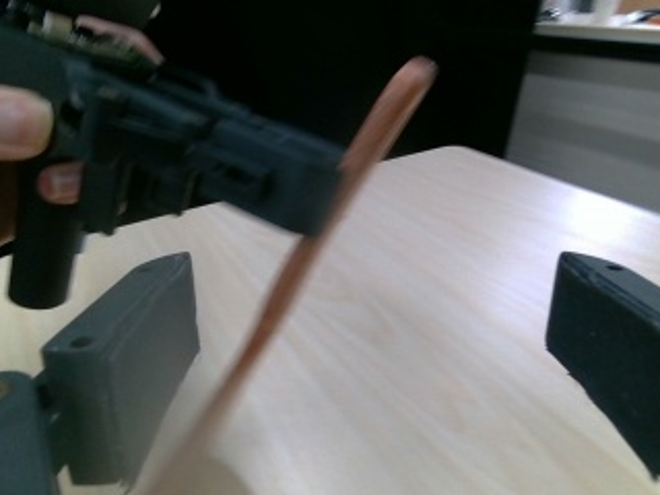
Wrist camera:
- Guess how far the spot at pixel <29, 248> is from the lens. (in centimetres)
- The depth is 17.5 cm.
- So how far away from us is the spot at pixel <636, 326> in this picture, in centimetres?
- Approximately 7.4 cm.
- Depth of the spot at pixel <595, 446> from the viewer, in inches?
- Somewhere near 9.2 in.
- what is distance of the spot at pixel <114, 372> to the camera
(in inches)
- Looks like 2.5 in.
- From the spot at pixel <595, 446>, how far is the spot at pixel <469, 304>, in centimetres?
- Approximately 12.8 cm.
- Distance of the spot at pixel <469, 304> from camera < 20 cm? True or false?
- False.
